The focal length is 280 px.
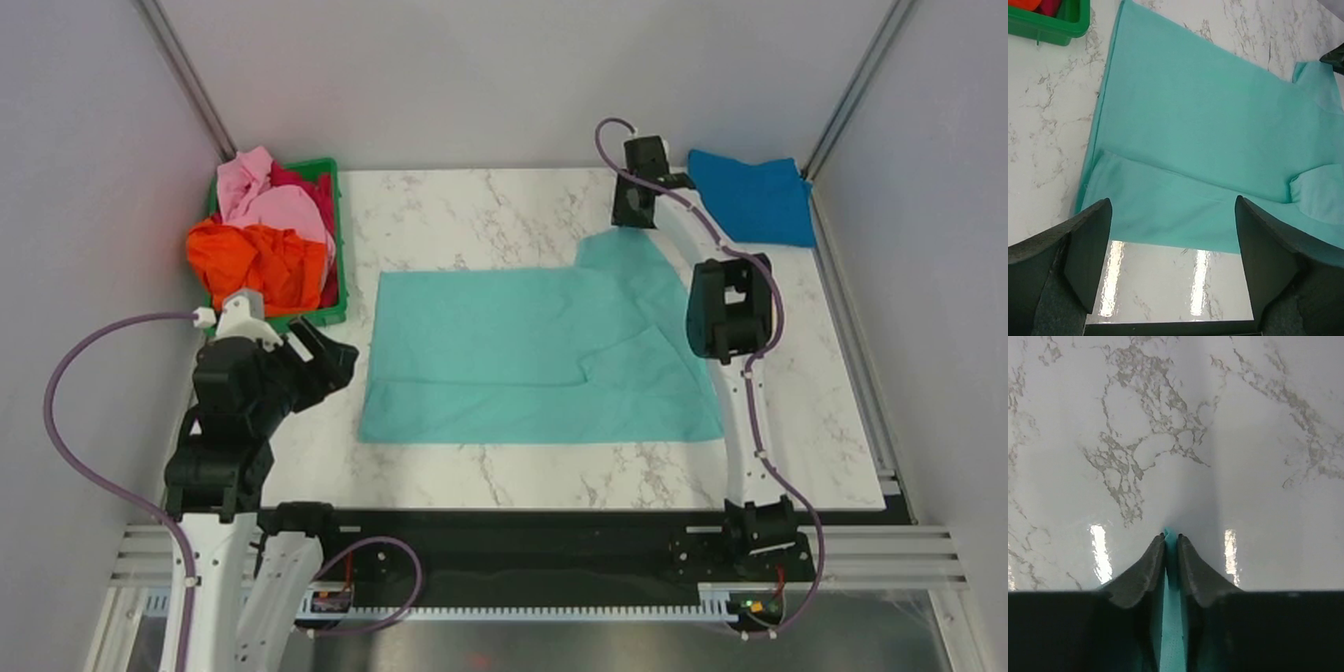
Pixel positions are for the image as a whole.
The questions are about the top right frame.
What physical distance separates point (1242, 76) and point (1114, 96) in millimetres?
246

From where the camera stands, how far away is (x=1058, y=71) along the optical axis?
0.340 metres

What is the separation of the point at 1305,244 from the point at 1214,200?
1.154ft

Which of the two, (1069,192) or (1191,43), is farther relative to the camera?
(1191,43)

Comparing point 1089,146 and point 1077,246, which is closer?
point 1077,246

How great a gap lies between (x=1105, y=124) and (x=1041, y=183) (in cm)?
10.8

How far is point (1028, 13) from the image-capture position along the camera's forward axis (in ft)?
0.893

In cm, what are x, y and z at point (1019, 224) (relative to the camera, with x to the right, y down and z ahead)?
(-17.4, 6.3, 30.0)

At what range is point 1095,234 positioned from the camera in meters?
0.118

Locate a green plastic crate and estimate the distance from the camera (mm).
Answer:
[1018, 24], 295 mm

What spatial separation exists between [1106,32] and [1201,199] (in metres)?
0.276

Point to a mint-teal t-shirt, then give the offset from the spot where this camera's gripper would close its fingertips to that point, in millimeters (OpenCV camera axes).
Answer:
(1227, 126), offset (89, -90, 315)

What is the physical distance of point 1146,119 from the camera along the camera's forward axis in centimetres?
39.1

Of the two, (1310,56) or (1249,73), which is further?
(1310,56)

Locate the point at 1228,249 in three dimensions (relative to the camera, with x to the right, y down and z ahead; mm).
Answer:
(84, 130, 435)

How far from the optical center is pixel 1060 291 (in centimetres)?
8.2

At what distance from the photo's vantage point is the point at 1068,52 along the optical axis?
1.143ft

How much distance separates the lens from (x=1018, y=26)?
29.8 cm

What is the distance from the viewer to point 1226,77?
0.476m
